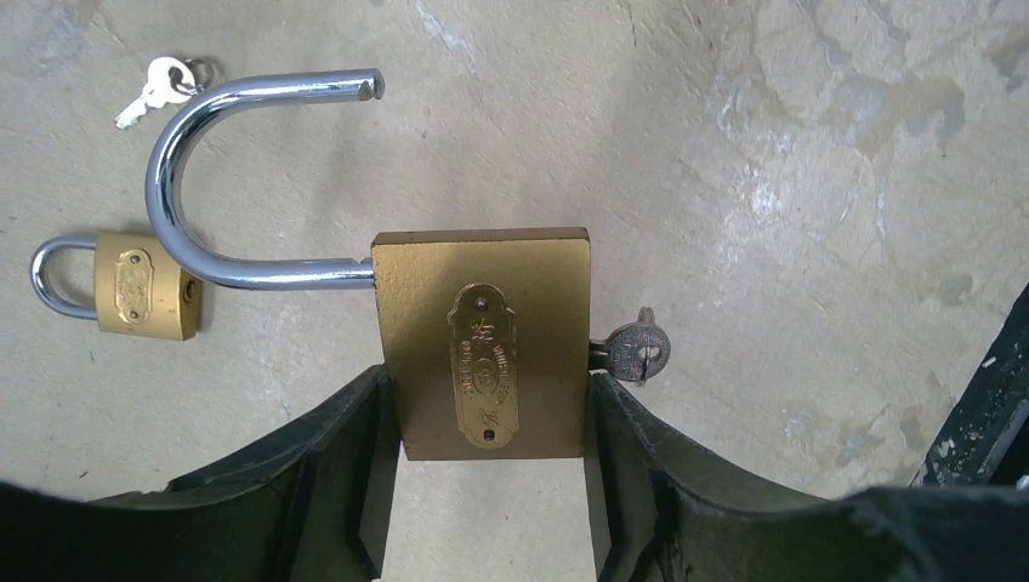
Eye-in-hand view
the small key at pixel x=630, y=354 z-depth: 5.5in
less depth (the small padlock at pixel x=145, y=290 vs the shackle at pixel x=334, y=85): the shackle
width of the small padlock at pixel x=145, y=290: 1.4in
the small padlock at pixel x=145, y=290 size along longest axis: 2.5in
real distance the small key at pixel x=630, y=354 to the small padlock at pixel x=145, y=290: 6.7in
